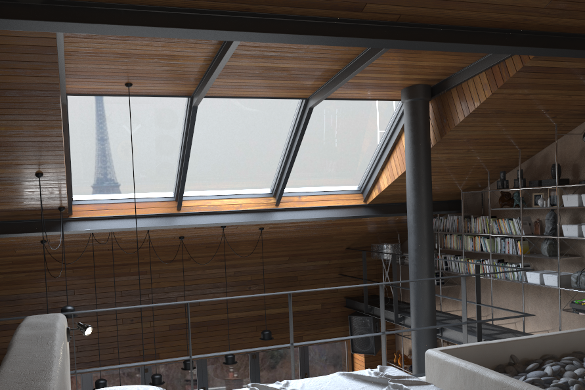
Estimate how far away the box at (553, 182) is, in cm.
678.5
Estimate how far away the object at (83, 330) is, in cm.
327.2
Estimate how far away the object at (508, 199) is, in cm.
749.1
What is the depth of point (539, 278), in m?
6.98
